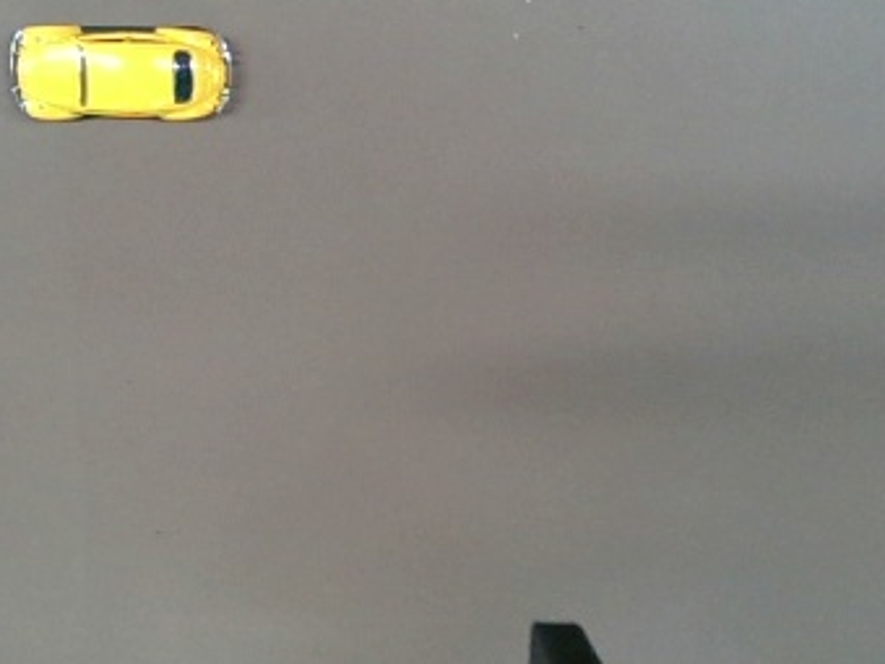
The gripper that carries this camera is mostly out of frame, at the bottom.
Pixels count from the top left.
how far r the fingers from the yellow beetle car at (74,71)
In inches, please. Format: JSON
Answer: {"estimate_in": 15.3}
